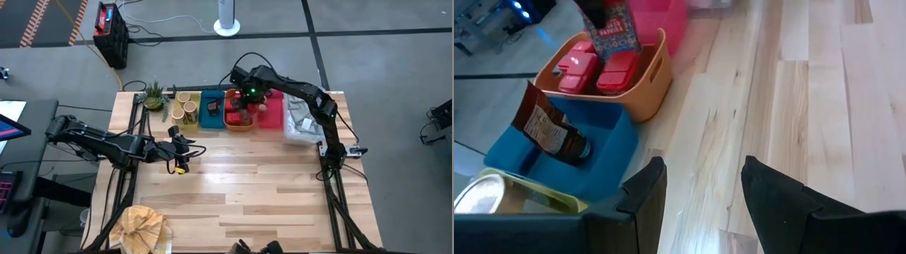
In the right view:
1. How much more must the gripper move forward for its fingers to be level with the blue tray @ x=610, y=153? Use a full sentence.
Only counting the approach direction, the blue tray @ x=610, y=153 is forward of the fingertip plane by 158 mm.
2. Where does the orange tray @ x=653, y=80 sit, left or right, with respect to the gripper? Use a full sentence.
Relative to my fingers, the orange tray @ x=653, y=80 is on my left.
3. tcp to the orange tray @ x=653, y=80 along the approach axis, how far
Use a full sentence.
Counting only the direction the gripper points, the orange tray @ x=653, y=80 is ahead of the jaw tips by 248 mm.
